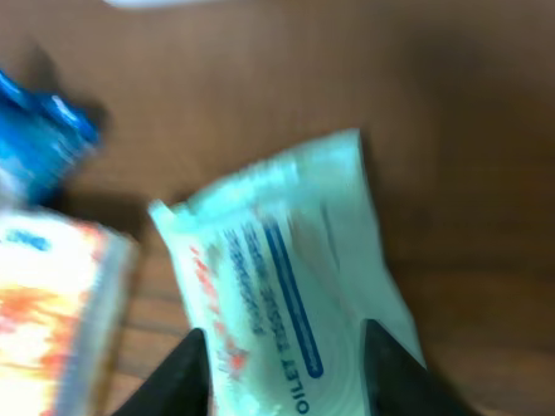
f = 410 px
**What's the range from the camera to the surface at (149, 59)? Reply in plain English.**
The camera sees the surface at (149, 59) at a depth of 18.4 centimeters.

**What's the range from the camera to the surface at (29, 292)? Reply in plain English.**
The camera sees the surface at (29, 292) at a depth of 13.4 centimeters.

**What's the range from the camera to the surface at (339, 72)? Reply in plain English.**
The camera sees the surface at (339, 72) at a depth of 16.8 centimeters.

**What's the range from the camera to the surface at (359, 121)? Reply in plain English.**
The camera sees the surface at (359, 121) at a depth of 16.2 centimeters.

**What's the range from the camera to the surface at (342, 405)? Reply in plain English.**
The camera sees the surface at (342, 405) at a depth of 12.1 centimeters.

